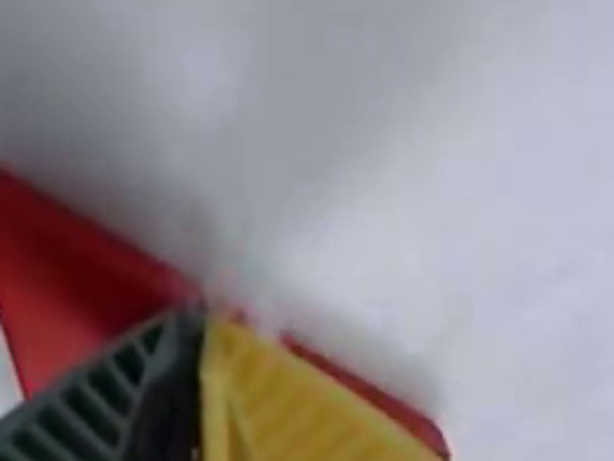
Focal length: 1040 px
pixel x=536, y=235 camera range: 12.9 cm
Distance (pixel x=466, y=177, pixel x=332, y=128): 1.7 cm
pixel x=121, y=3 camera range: 11.0 cm
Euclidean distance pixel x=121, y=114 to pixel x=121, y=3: 1.3 cm
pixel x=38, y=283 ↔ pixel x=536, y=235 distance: 6.0 cm
